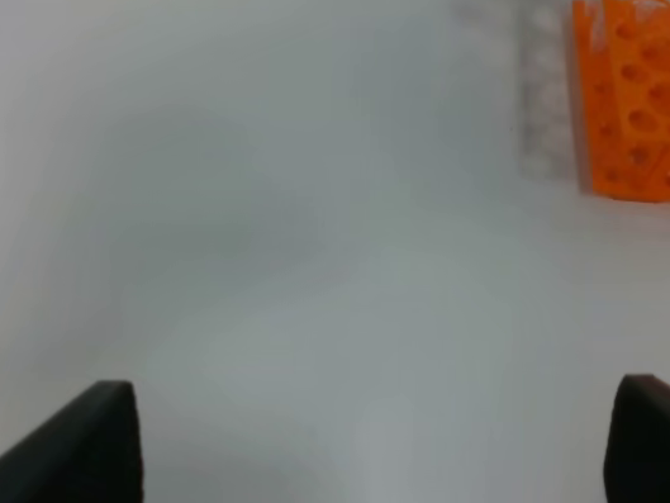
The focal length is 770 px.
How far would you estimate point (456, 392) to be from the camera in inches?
15.32

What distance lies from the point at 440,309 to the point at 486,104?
0.523ft

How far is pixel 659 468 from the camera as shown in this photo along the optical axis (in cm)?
10.5

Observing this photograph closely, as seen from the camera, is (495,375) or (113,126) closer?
(495,375)

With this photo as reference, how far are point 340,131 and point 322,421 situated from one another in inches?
7.47

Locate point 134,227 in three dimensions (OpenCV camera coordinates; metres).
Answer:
(-0.112, -0.013, 0.434)

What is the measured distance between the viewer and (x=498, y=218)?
451mm

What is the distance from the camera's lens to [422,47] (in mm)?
527

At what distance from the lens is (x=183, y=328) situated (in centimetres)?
40.1

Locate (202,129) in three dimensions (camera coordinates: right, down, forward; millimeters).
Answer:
(-82, -75, 476)

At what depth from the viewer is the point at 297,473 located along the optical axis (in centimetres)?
36.3

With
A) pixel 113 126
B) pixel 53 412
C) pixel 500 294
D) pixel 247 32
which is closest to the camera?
pixel 53 412

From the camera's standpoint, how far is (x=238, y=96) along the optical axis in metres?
0.493

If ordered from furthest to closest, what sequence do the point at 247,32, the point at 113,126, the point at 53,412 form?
1. the point at 247,32
2. the point at 113,126
3. the point at 53,412

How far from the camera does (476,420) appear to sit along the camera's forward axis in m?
0.382

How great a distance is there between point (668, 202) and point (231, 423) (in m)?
0.291

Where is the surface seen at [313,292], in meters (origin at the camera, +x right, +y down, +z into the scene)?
(-0.012, 0.022, 0.417)

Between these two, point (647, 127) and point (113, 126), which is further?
point (113, 126)

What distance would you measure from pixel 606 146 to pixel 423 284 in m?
0.147

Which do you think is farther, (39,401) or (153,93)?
(153,93)

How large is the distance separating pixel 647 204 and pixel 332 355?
21.8cm

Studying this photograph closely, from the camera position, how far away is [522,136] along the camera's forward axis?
1.600ft

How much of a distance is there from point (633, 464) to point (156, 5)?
1.630ft
